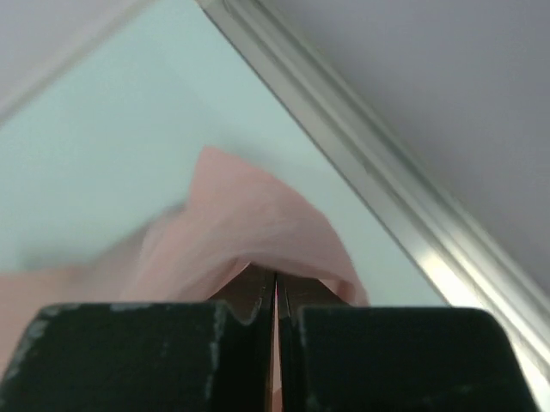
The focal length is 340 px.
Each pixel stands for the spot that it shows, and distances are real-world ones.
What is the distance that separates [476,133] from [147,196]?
1.046ft

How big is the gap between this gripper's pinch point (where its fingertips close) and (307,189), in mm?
192

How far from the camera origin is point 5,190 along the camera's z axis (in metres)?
0.425

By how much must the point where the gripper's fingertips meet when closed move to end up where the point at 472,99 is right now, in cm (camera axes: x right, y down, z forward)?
(11.9, -8.3, 5.3)

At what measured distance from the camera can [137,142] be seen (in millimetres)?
396

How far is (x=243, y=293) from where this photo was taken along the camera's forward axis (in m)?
0.087

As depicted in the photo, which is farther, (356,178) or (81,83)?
(81,83)

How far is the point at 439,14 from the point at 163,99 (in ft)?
1.041

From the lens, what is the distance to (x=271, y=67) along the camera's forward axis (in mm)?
390

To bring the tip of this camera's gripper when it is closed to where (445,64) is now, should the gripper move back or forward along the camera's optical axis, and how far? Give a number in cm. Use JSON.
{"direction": "forward", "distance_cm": 5.3}

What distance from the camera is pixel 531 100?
0.550 feet

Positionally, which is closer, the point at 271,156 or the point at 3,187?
the point at 271,156

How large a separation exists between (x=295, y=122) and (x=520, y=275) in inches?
9.92

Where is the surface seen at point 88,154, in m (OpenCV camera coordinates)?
(-0.232, -0.065, 0.408)

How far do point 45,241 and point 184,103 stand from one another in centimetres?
22.9

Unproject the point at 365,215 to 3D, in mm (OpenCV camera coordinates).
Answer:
(82, 6, 318)

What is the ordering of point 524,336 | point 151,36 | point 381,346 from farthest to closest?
point 151,36
point 524,336
point 381,346

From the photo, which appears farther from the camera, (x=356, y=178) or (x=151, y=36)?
(x=151, y=36)

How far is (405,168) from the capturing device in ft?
1.083

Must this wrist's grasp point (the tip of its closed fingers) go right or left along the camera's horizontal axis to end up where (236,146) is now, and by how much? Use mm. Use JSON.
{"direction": "left", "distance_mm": 44}

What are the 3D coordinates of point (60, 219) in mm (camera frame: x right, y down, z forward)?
(-258, 13, 393)

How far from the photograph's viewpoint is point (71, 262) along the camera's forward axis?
37.5 centimetres

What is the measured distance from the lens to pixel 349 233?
1.035ft

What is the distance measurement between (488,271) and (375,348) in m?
0.315

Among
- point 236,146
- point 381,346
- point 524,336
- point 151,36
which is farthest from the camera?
point 151,36

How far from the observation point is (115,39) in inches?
17.72

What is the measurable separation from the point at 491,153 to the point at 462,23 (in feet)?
0.292
